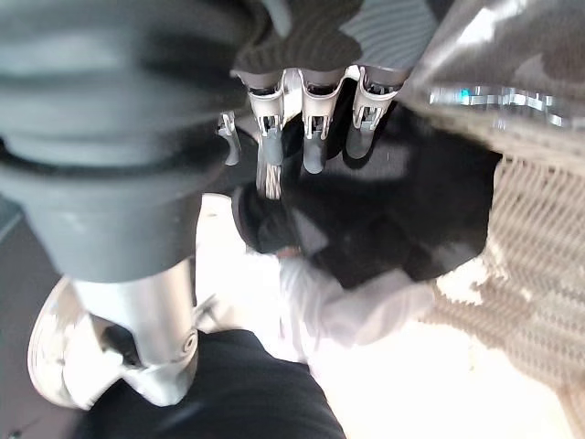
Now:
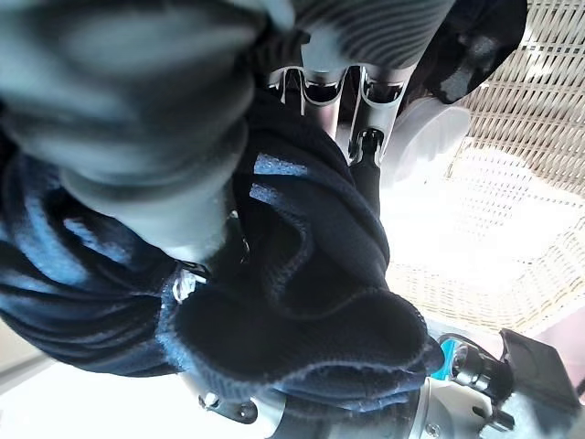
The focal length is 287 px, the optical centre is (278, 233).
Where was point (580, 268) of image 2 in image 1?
out of view
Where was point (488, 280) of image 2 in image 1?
out of view
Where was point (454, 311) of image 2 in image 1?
out of view
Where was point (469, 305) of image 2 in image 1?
out of view
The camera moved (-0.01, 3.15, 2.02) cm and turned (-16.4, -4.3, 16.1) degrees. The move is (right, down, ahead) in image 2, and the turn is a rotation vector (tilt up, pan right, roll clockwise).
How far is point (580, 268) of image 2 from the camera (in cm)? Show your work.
Match in image 1: out of view, so can't triangulate
Depth by eye ≈ 31.6 cm
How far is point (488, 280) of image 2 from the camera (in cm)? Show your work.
Match in image 1: out of view, so can't triangulate
Depth by eye ≈ 41.2 cm
